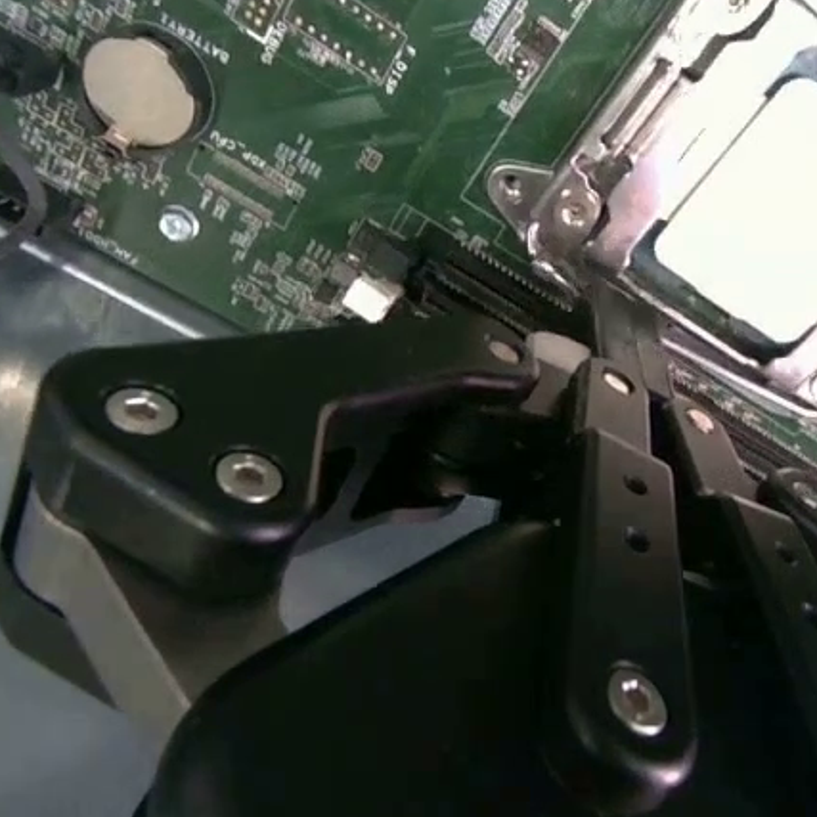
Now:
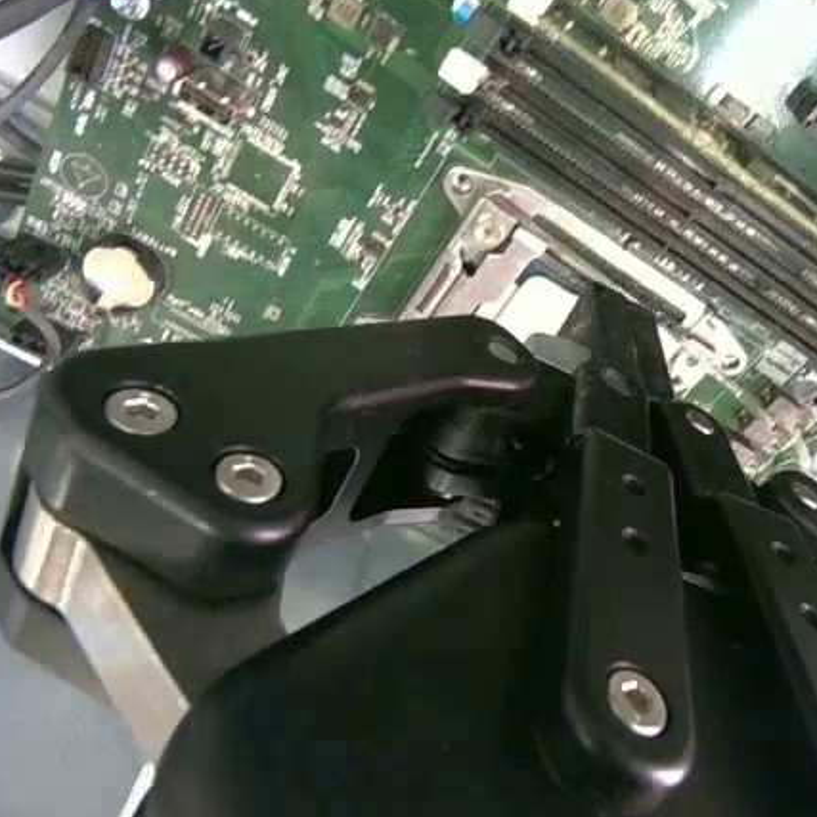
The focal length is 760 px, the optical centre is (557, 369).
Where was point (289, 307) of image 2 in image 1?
[398, 149]
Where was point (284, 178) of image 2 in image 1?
out of view
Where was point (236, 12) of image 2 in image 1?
out of view
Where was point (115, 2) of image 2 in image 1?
out of view
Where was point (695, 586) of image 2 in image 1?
on the gripper
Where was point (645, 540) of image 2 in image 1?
on the gripper
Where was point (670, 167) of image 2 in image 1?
out of view
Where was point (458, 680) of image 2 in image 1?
on the gripper
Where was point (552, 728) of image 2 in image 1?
on the gripper
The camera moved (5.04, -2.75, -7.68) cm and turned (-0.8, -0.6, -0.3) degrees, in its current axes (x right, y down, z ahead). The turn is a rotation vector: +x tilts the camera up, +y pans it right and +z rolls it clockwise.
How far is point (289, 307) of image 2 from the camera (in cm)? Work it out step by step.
Same point in image 1: (398, 149)
Lens distortion: small
With the camera's turn undone = (398, 149) rotated by (0.8, 0.6, 0.3) degrees = (407, 137)
Disparity in y = 137 - 307 = -170 px
Pixels from centre = 137 - 369 = -232 px
Depth = (focal length × move down - pixels from centre × move ahead) / disparity = (760 × (-2.75) - (-232) × (-7.68)) / (-170) = (-2090 - 1781.76) / (-170) = -3871.76 / (-170) = 22.8 cm
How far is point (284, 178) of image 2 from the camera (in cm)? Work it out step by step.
Same point in image 1: out of view, so can't triangulate
Estimated depth ≈ 20.4 cm
